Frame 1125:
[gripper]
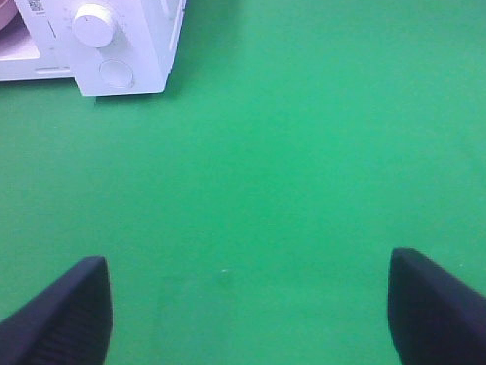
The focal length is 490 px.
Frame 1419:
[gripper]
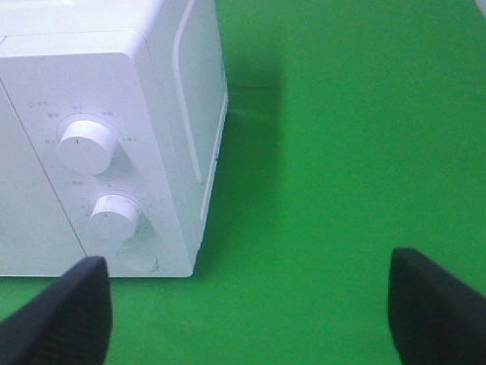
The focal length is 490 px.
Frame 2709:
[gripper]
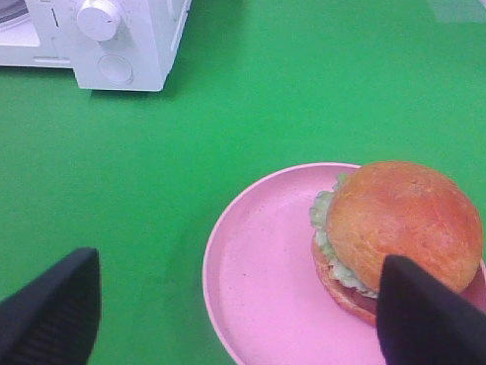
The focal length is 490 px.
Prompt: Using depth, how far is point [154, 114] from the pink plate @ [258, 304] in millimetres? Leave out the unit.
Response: 243

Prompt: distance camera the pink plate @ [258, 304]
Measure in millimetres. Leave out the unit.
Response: 382

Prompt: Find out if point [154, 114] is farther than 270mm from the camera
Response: yes

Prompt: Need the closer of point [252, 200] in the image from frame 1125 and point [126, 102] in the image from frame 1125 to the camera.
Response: point [252, 200] in the image from frame 1125

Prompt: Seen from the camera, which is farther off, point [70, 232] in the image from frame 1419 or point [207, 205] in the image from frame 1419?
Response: point [207, 205] in the image from frame 1419

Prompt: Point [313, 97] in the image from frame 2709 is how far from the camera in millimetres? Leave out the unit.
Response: 534

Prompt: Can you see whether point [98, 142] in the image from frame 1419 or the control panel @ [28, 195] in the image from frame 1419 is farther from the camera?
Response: control panel @ [28, 195] in the image from frame 1419

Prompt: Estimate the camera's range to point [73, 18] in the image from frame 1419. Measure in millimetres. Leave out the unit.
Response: 327

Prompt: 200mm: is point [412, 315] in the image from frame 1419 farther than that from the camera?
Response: no

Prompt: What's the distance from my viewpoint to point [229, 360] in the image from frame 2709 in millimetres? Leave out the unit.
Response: 360

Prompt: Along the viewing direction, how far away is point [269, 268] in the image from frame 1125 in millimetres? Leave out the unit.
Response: 405

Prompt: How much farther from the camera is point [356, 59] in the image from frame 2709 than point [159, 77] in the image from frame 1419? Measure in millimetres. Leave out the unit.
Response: 225

